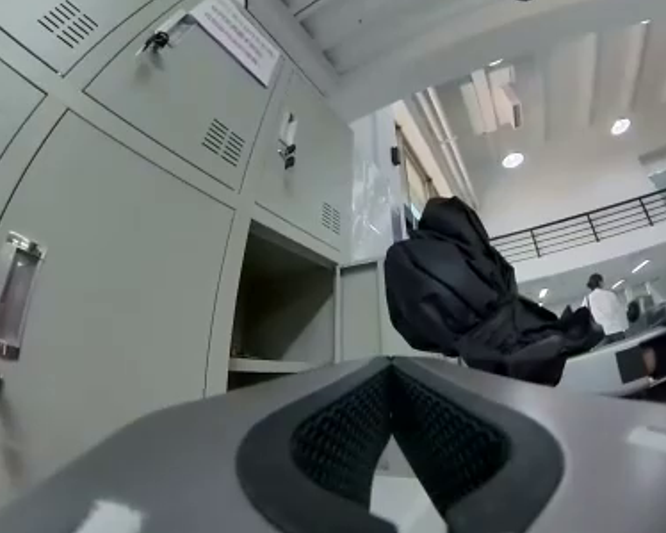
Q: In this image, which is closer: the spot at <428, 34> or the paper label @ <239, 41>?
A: The paper label @ <239, 41>
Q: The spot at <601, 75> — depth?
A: 243.8 centimetres
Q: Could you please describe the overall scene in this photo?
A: The photo looks up from a low angle at a bank of light grey lockers on the left, one of which is open, with a black jacket or similar dark fabric draped beside it. On the right is a high-ceilinged room with round lights, an upper level with a dark railing, and a person in a white top in the background. The dark-tipped jaws of a gripper fill the bottom of the view.
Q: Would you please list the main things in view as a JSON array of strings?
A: ["grey lockers", "open locker compartment", "keys", "paper label", "black fabric", "railing", "ceiling lights", "person in a white top", "gripper jaws"]
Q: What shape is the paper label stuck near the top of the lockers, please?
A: The paper label is rectangular.
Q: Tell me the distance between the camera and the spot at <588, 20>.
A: 68.0 centimetres
